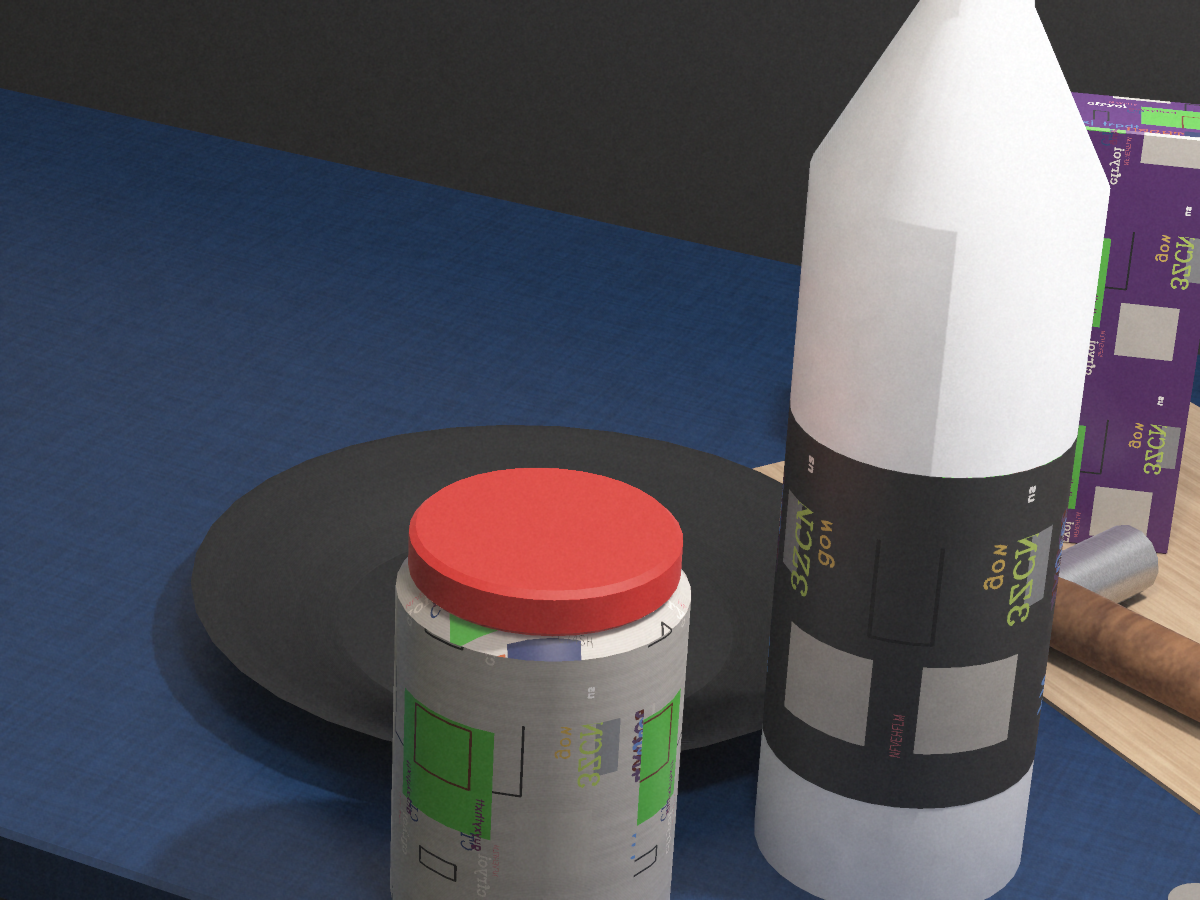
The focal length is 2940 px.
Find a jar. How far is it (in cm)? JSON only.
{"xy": [538, 691], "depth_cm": 84.0}
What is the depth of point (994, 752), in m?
0.910
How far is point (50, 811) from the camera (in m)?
0.958
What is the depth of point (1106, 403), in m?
1.127
